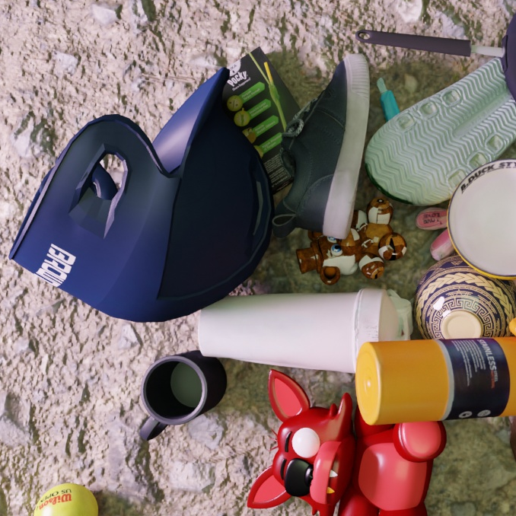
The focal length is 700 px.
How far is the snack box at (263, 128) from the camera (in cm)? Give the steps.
Edge pixels: (229, 66), (291, 181)
Actual size across the view ≈ 14.9 cm
Size in the image = √((291 − 229)² + (181 − 66)²) = 131 px
Distance from the camera = focal length × actual size / size in the image = 700 × 14.9 / 131 = 79.6 cm
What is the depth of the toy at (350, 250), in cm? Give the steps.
Edge pixels: (297, 262), (393, 212)
Actual size across the view ≈ 11.6 cm
Size in the image = √((393 − 297)² + (262 − 212)²) = 108 px
Distance from the camera = focal length × actual size / size in the image = 700 × 11.6 / 108 = 75.2 cm
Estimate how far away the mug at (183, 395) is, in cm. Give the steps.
Edge pixels: (143, 405), (224, 368)
Actual size across the view ≈ 9.7 cm
Size in the image = √((224 − 143)² + (405 − 368)²) = 89 px
Distance from the camera = focal length × actual size / size in the image = 700 × 9.7 / 89 = 76.3 cm
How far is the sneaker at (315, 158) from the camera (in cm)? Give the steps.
Edge pixels: (349, 54), (327, 236)
Actual size across the view ≈ 19.1 cm
Size in the image = √((349 − 327)² + (236 − 54)²) = 183 px
Distance from the camera = focal length × actual size / size in the image = 700 × 19.1 / 183 = 73.1 cm
